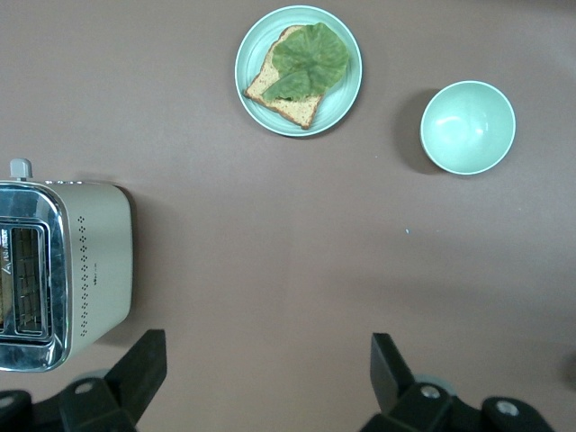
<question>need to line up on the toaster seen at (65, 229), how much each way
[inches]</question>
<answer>Left 10.8 in, up 1.0 in</answer>
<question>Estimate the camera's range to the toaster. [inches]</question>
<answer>Approx. 17.2 in</answer>
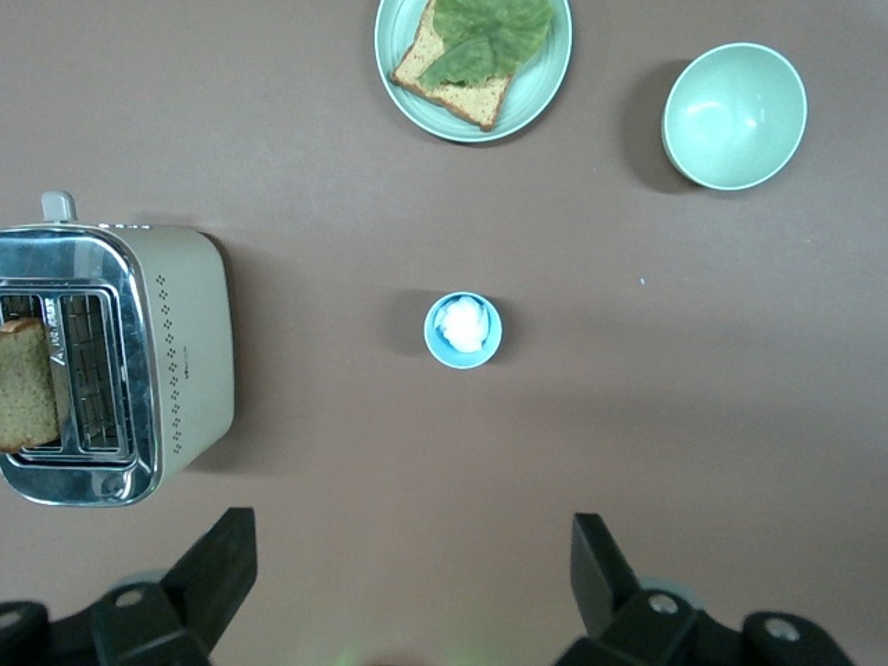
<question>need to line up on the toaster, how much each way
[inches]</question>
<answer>Left 10.1 in, up 2.8 in</answer>
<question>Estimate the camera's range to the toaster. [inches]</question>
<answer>Approx. 17.5 in</answer>
